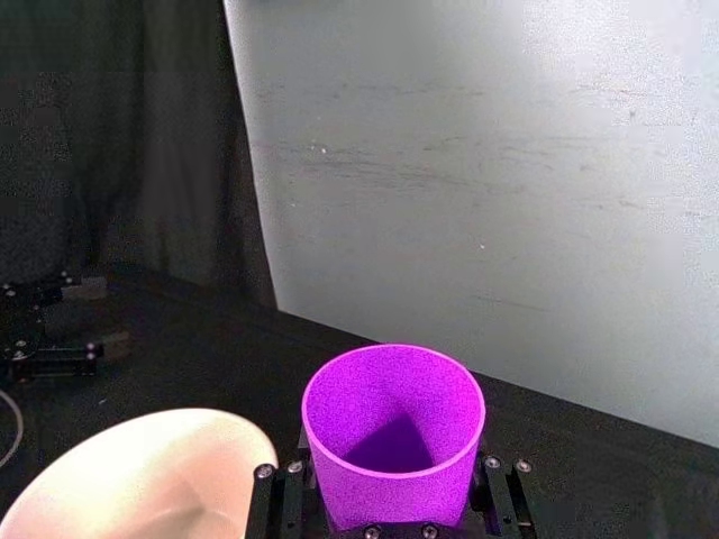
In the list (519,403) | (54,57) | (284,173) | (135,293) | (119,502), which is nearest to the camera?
(119,502)

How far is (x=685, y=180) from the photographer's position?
552 millimetres

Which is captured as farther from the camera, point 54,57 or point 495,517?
point 54,57

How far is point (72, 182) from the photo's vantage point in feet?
2.563

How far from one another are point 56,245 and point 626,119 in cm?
92.7

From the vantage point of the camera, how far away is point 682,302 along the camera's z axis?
1.953 feet

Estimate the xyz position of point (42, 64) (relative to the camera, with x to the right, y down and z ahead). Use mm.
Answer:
(-513, -334, 711)

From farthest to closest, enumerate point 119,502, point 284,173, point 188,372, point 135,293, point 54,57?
point 284,173, point 54,57, point 135,293, point 188,372, point 119,502

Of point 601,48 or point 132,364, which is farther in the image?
point 601,48

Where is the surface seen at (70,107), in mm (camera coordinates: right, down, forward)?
(-493, -279, 749)

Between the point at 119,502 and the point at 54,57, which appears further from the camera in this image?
the point at 54,57

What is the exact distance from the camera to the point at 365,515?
0.115m

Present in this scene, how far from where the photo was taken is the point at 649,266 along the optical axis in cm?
60.3

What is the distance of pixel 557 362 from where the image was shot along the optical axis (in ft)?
2.358

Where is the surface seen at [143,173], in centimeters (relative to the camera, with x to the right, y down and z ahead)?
(-41.6, -18.7, 84.9)

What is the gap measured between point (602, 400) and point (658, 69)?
0.483 metres

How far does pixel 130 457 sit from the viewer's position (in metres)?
0.280

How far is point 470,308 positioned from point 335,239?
29.9 centimetres

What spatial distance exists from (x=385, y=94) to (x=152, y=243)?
54.8cm

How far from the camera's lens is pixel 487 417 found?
39.4cm

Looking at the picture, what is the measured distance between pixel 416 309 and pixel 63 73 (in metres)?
0.732

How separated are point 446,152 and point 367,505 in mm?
664

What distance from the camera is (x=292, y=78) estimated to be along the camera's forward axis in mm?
832
